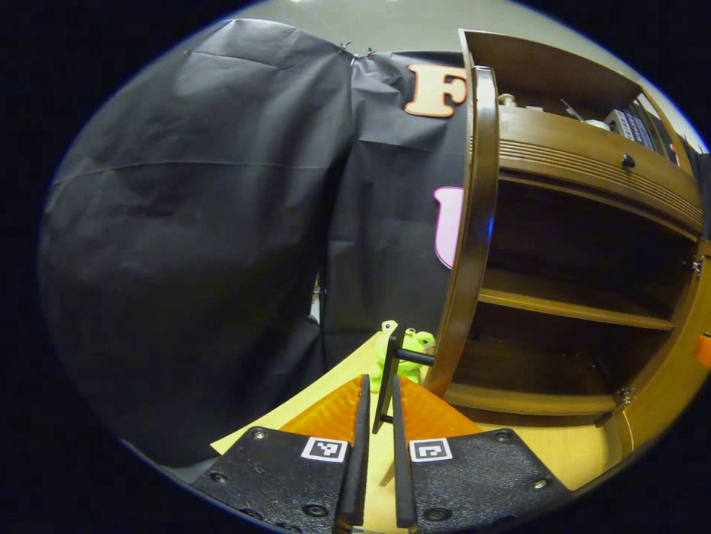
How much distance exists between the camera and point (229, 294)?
473 millimetres

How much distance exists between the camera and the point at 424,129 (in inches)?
24.96

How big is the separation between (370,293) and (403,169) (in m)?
0.471

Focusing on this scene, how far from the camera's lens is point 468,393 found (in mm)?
404

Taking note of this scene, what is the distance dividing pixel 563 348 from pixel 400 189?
2.557ft

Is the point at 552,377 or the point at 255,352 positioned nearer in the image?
the point at 552,377

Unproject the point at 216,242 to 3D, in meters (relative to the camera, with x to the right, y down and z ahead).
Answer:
(-0.275, -0.053, 0.408)

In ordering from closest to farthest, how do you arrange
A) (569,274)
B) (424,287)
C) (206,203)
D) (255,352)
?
(206,203) < (569,274) < (255,352) < (424,287)

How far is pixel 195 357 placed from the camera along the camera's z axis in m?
0.425

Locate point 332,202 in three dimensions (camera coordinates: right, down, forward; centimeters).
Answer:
(-6.8, -21.1, 66.0)

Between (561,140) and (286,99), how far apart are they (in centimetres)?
60.1

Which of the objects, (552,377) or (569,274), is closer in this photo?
(552,377)

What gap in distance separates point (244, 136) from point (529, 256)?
2.546ft

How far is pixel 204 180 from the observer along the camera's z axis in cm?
35.0

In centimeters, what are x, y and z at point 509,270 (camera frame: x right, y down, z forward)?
(42.3, 1.0, 55.4)

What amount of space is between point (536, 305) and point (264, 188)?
57.6 cm

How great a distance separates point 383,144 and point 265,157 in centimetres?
38.6

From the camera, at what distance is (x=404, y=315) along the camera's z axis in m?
0.797

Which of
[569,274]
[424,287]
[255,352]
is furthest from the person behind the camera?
[424,287]

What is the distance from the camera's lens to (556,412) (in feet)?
0.900

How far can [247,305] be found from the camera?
53.3cm

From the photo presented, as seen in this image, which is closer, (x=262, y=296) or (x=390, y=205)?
(x=262, y=296)

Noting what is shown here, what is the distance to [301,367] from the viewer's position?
2.590ft
